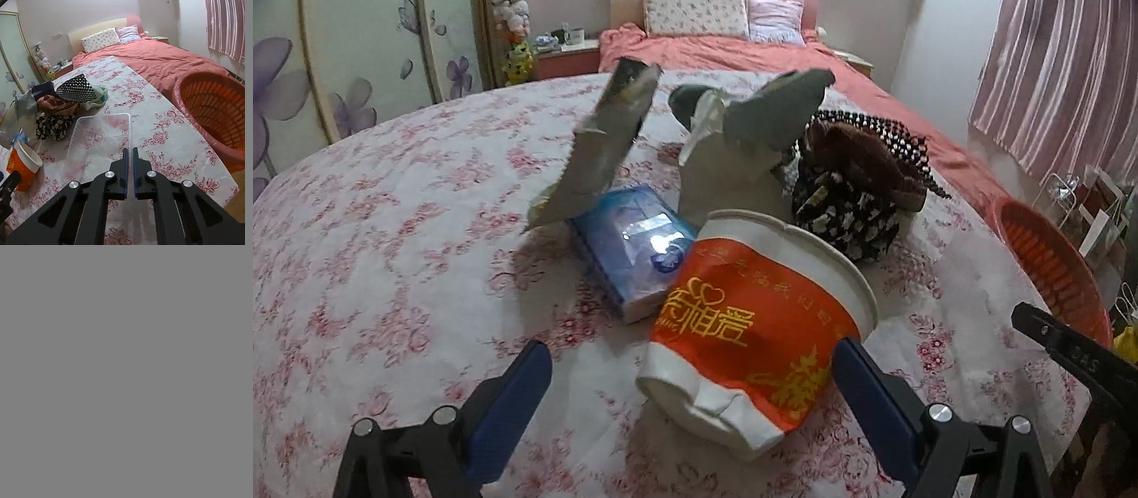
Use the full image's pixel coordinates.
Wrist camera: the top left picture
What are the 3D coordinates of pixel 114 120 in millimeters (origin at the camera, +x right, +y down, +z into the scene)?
(-14, -4, 184)

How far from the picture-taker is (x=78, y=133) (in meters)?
0.18

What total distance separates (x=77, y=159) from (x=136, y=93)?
0.16 metres

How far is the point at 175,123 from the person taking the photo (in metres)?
0.16

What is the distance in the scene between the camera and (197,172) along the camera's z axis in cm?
10.5

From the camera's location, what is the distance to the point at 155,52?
1167 mm

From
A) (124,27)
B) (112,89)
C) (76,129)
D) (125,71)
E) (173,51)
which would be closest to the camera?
(76,129)

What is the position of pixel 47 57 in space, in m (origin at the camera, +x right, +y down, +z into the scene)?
(-1.547, -1.302, 1.721)

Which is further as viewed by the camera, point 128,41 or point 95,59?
point 128,41

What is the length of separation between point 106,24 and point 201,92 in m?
2.32

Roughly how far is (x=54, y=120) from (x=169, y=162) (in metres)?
0.18

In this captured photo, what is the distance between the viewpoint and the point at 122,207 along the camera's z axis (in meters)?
0.10

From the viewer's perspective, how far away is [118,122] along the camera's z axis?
0.18 meters

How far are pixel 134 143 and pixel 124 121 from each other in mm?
42

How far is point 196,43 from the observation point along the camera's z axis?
6.077ft

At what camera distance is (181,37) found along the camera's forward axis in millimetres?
2147

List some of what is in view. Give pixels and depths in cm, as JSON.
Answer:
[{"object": "tray", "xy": [101, 139], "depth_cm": 16.8}]
